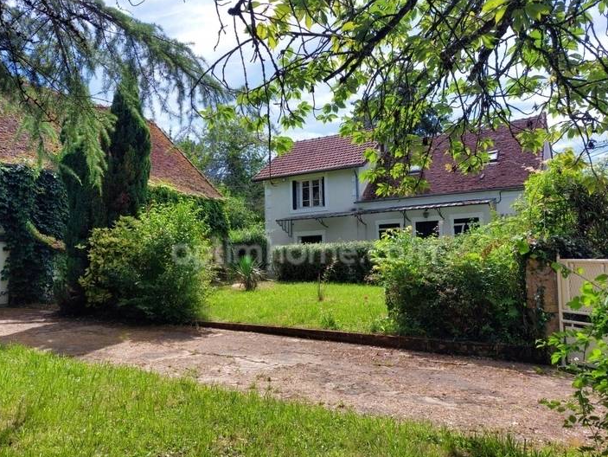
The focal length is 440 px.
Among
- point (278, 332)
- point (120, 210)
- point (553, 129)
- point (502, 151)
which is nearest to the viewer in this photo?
point (553, 129)

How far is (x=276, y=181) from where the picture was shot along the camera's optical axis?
2448 centimetres

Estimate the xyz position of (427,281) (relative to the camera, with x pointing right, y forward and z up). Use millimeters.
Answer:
(2090, 7456, -898)

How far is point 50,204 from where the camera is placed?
13.6 m

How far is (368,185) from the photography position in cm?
2291

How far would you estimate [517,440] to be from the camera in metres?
3.55

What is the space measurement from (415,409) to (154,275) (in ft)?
22.6

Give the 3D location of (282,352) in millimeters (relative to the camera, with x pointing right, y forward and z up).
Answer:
(-345, 7019, -1973)

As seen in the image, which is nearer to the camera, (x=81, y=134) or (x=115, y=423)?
(x=115, y=423)

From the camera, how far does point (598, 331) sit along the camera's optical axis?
7.07 ft

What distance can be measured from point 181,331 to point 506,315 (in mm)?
5999

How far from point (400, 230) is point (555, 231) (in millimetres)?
3050

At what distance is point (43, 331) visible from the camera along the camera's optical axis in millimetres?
8703

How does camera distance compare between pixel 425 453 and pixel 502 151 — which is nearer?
pixel 425 453

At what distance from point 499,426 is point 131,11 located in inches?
208

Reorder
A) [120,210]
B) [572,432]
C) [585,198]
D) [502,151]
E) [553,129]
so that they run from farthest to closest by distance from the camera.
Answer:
[502,151] > [120,210] > [585,198] > [553,129] > [572,432]

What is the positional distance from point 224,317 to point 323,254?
9.64 m

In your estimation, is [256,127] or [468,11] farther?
[256,127]

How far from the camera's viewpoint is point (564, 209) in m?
7.28

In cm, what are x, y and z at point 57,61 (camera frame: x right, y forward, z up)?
(-250, 442, 170)

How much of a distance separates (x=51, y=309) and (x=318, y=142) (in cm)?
1713

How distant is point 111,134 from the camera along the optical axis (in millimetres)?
10714

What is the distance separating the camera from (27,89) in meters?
4.71
